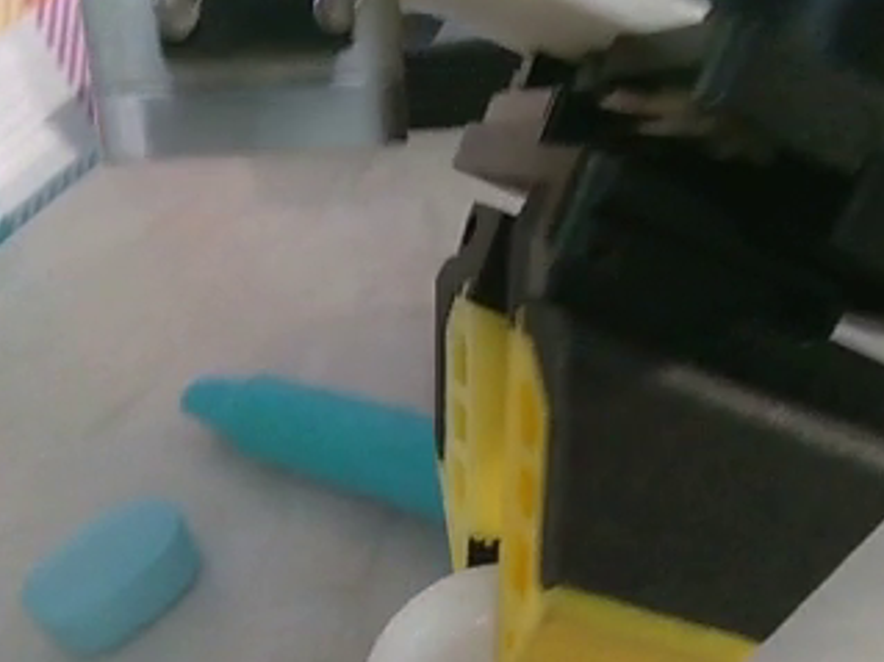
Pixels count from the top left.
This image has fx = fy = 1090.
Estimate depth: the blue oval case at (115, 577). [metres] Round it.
0.36 m
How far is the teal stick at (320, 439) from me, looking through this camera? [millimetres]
381 mm
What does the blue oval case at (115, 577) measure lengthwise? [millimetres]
58 mm
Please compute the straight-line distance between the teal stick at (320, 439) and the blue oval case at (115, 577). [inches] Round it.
3 in
